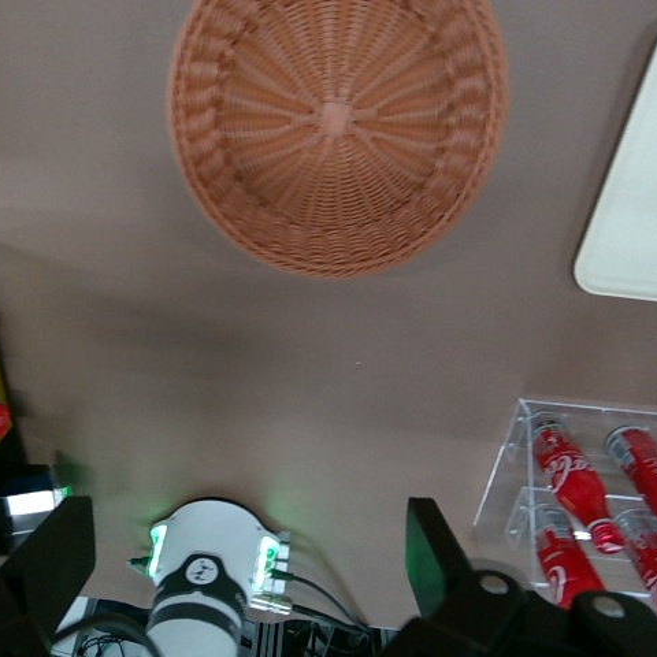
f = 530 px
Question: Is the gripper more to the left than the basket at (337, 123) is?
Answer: Yes.

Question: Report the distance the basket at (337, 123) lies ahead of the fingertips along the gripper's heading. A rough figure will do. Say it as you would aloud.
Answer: Thirty-eight centimetres.

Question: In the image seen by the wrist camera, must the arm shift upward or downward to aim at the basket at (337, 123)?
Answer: Up.

